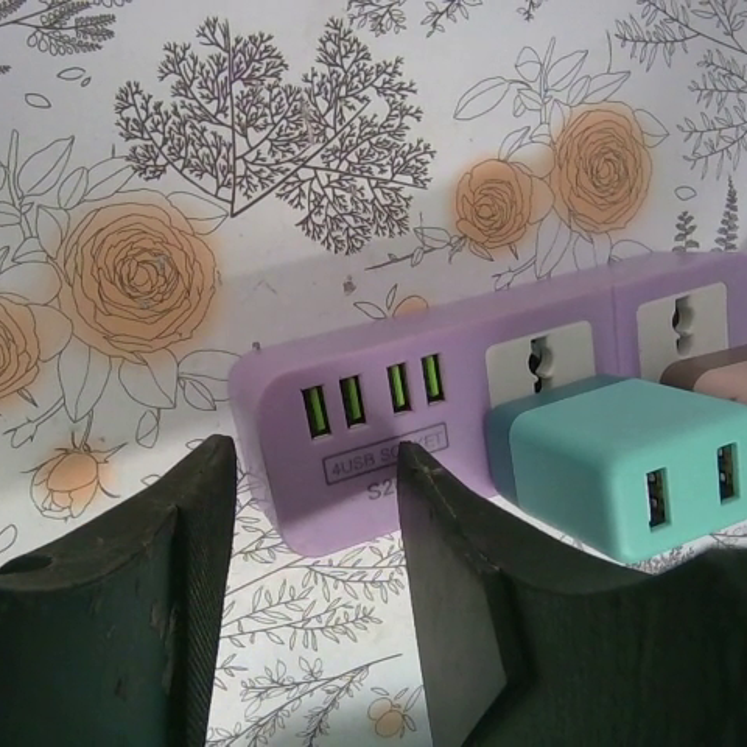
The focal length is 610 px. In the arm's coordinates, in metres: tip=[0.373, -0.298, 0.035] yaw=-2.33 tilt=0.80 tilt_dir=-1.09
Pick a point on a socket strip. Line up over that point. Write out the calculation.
Socket strip: pixel (326, 405)
Spot straight below the gripper: (313, 451)
Error right in the picture ≈ 0.002 m
Error up in the picture ≈ 0.013 m
Picture right, in the arm's axes = (cos(yaw), sin(yaw)) = (cos(-2.33), sin(-2.33)) = (-0.688, -0.725)
Picture up, in the arm's axes = (-sin(yaw), cos(yaw)) = (0.725, -0.688)
Move = error right × picture right + error up × picture up = 0.002 × (-0.688, -0.725) + 0.013 × (0.725, -0.688) = (0.008, -0.010) m
Goal = tip + move = (0.373, -0.298) + (0.008, -0.010) = (0.381, -0.308) m
Length of the move = √(0.008² + (-0.010)²) = 0.013 m
Already lined up (within 0.02 m)? 0.013 < 0.02, so yes
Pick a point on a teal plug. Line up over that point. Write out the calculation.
Teal plug: pixel (634, 466)
Spot straight below the gripper: (313, 451)
Error right in the picture ≈ 0.050 m
Error up in the picture ≈ 0.006 m, after correcting for the viewing angle (in raw pixels, the point is below the landing spot)
Picture right, in the arm's axes = (cos(yaw), sin(yaw)) = (cos(-2.33), sin(-2.33)) = (-0.688, -0.725)
Picture up, in the arm's axes = (-sin(yaw), cos(yaw)) = (0.725, -0.688)
Move = error right × picture right + error up × picture up = 0.050 × (-0.688, -0.725) + 0.006 × (0.725, -0.688) = (-0.030, -0.040) m
Goal = tip + move = (0.373, -0.298) + (-0.030, -0.040) = (0.343, -0.338) m
Length of the move = √((-0.030)² + (-0.040)²) = 0.050 m
Already lined up (within 0.02 m)? 0.050 ≥ 0.02, so no
